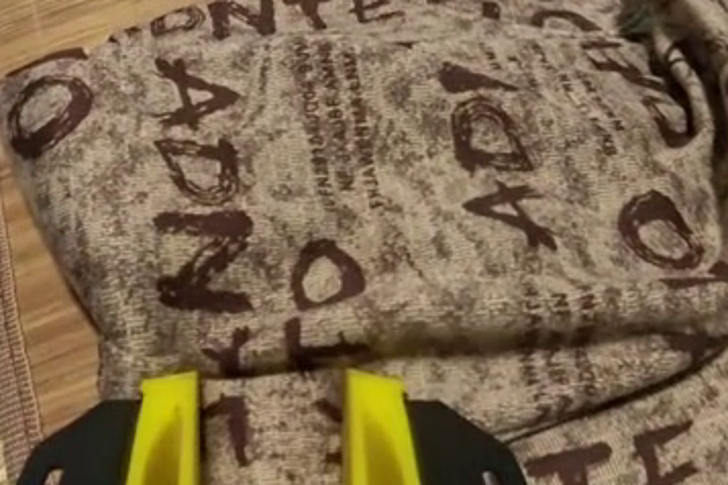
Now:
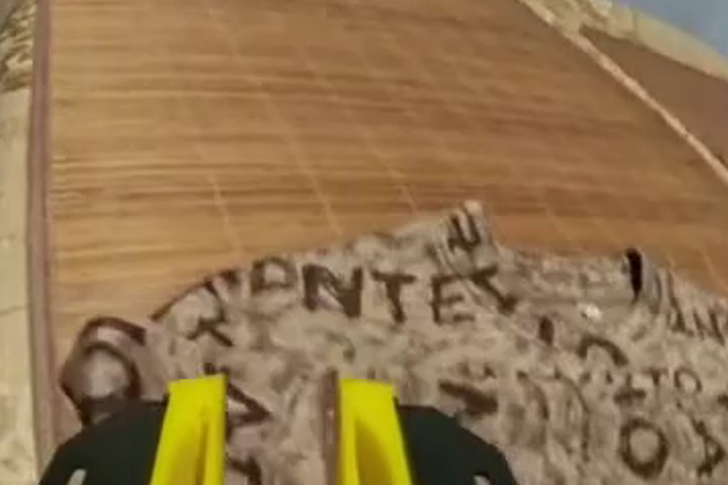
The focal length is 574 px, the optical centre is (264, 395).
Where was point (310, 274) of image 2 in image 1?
[218, 9]
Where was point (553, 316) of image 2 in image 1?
[499, 0]
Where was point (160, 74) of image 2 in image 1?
out of view
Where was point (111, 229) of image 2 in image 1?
[39, 38]
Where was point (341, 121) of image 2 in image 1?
out of view
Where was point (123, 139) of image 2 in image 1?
out of view
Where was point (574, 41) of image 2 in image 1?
out of view
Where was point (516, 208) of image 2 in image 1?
out of view
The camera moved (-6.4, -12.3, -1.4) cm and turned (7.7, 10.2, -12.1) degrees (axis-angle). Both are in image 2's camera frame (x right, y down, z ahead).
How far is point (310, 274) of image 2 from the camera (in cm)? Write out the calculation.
Same point in image 1: (218, 9)
Lens distortion: too large to triangulate
Depth ~ 32.9 cm
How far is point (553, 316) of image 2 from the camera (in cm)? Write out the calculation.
Same point in image 1: (499, 0)
Lens distortion: too large to triangulate
Depth ~ 36.6 cm
